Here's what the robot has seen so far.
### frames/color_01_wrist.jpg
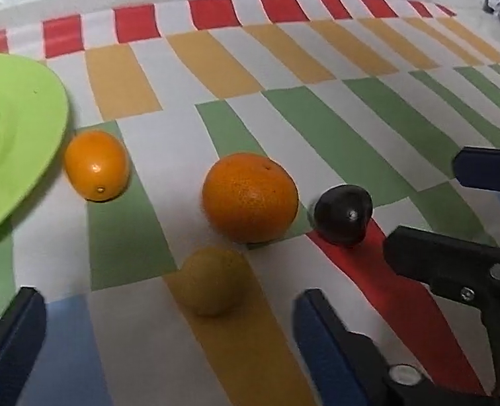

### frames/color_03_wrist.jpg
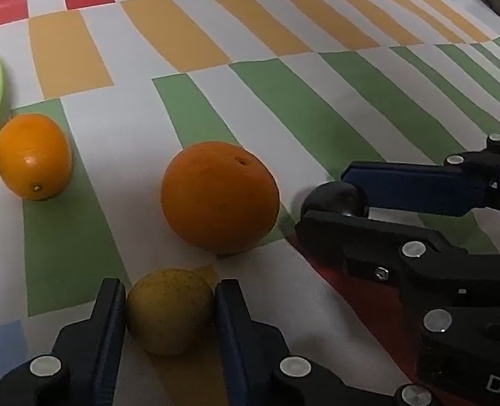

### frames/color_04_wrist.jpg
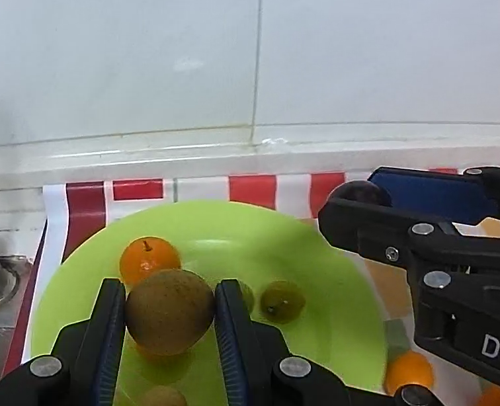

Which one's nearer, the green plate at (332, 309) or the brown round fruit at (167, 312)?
brown round fruit
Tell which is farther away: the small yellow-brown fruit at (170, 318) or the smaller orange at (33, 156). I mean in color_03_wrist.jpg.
smaller orange
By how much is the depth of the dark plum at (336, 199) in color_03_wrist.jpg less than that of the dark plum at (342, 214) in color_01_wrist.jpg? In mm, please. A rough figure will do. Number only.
26
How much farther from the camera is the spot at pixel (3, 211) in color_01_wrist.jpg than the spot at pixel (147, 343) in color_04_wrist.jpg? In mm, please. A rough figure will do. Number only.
40
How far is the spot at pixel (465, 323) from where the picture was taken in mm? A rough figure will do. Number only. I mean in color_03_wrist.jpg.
79
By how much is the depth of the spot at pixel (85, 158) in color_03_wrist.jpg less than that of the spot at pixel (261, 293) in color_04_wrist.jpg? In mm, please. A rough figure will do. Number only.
90
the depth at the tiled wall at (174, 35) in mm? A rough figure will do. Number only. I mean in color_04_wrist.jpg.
269
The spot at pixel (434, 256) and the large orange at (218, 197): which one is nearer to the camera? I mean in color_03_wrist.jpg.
spot at pixel (434, 256)
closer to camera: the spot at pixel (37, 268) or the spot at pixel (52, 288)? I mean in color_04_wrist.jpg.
spot at pixel (52, 288)
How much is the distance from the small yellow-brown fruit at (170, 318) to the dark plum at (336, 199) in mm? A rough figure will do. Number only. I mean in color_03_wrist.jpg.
75
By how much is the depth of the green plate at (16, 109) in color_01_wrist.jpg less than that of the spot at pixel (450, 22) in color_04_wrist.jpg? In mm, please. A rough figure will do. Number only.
90
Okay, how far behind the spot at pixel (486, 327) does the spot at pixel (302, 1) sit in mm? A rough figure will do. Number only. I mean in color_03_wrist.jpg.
242
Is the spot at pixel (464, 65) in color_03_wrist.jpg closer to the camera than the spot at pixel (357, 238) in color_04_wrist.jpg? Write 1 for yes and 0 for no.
0
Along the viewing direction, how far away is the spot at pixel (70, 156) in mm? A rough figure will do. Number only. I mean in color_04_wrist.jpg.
308
